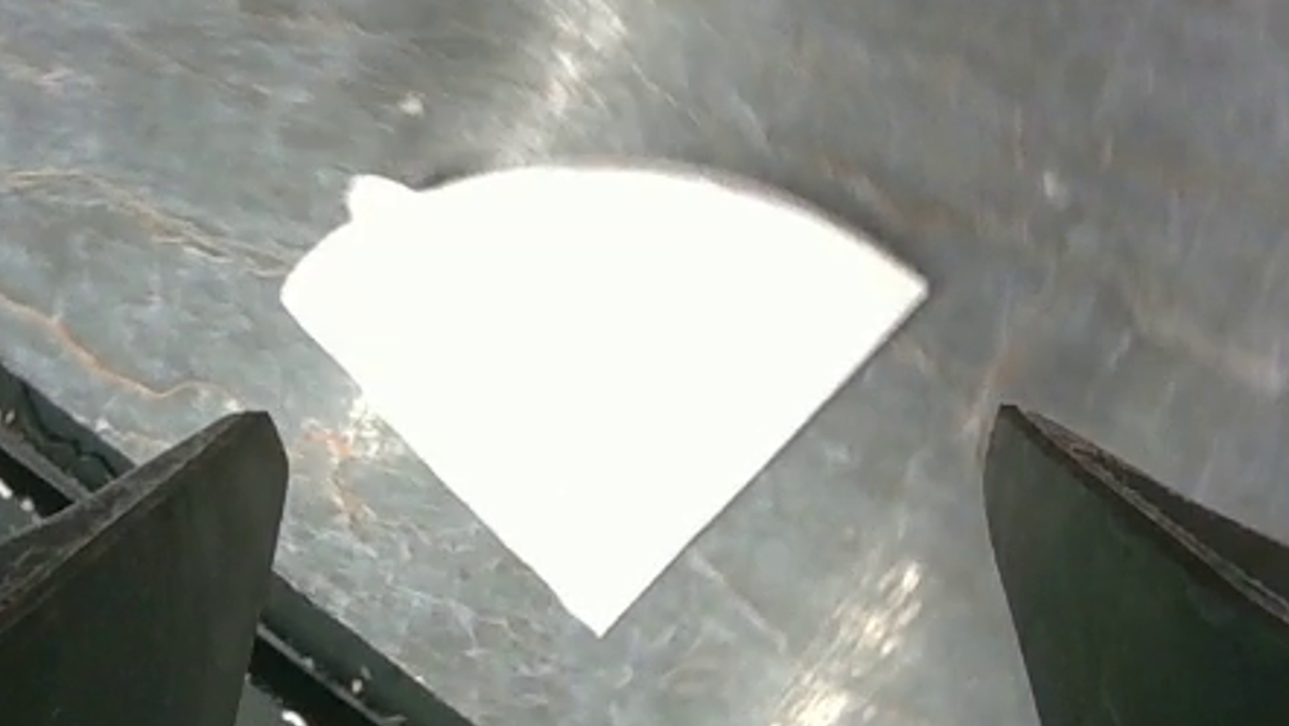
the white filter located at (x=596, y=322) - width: 9.7 centimeters
